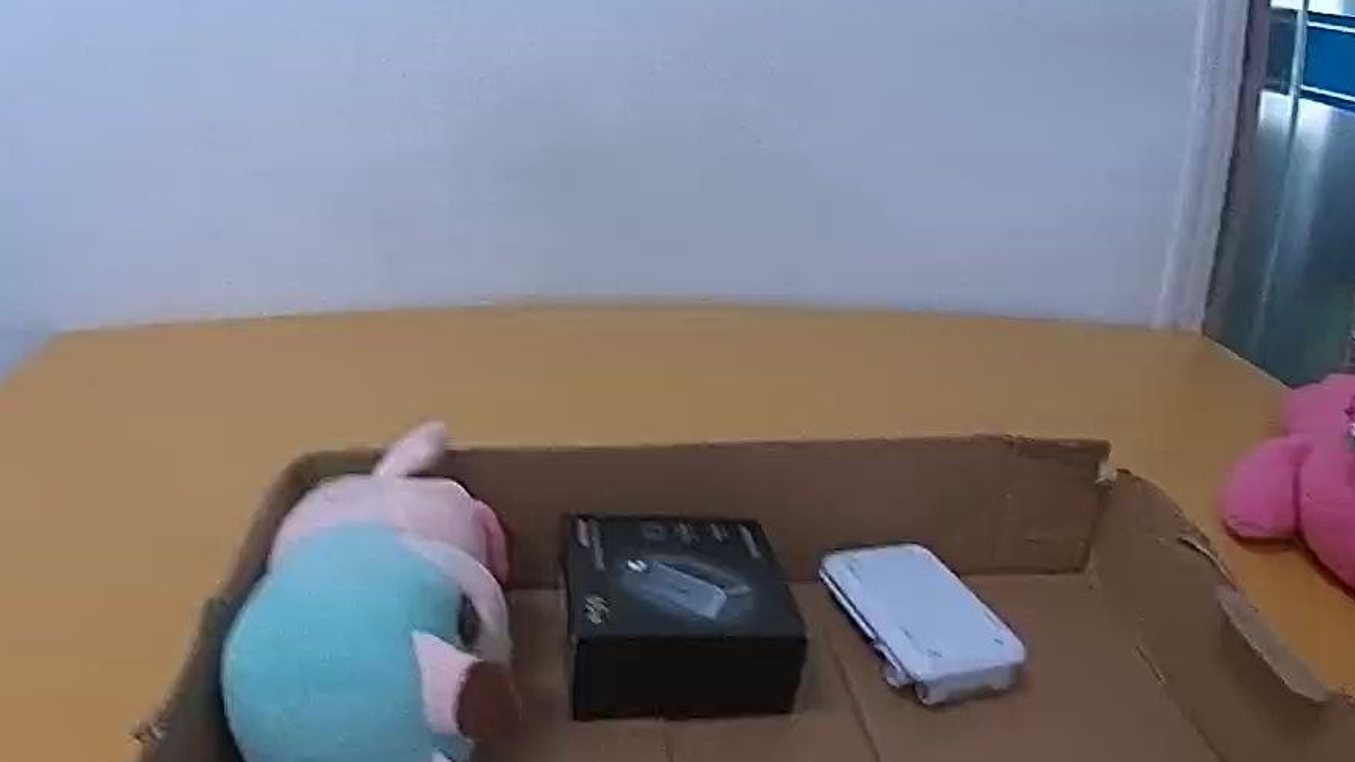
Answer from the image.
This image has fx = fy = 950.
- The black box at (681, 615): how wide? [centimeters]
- about 10.0 centimeters
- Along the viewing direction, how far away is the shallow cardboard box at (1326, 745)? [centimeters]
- about 31.7 centimeters
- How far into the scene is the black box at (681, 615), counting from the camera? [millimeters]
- about 397 millimeters
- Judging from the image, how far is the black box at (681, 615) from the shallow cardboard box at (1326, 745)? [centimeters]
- about 28.6 centimeters
